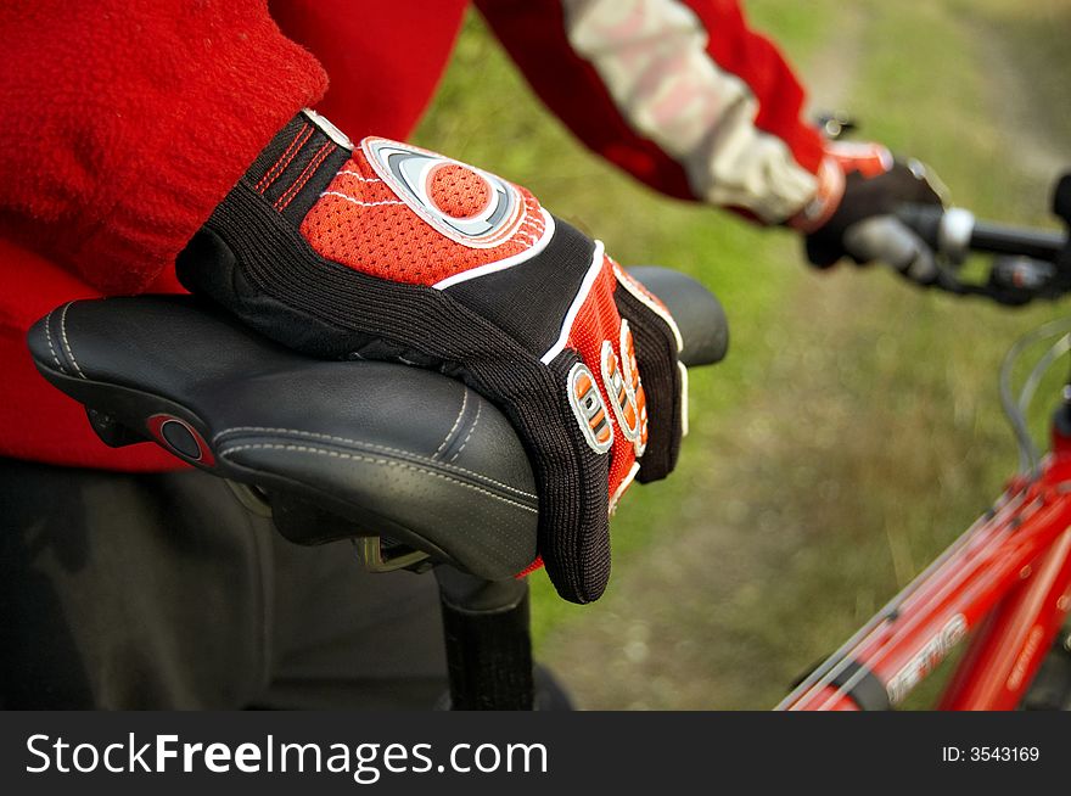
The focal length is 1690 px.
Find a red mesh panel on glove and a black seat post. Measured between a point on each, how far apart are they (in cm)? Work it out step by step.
Red mesh panel on glove: at (401, 230), depth ≈ 56.0 cm
Black seat post: at (487, 642), depth ≈ 64.4 cm
Gap in the image plane ≈ 15.0 cm
Depth gap = 64.4 - 56.0 = 8.4 cm
Total distance = sqrt(gap in the image plane^2 + depth gap^2) = sqrt(15.0^2 + 8.4^2) = 17.2 cm
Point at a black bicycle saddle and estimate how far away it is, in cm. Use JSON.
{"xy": [325, 424], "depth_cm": 50.8}
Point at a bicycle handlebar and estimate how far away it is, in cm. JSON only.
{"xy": [979, 234], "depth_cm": 92.9}
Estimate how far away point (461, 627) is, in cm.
64.0
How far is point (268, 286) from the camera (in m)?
0.555
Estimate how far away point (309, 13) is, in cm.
64.3
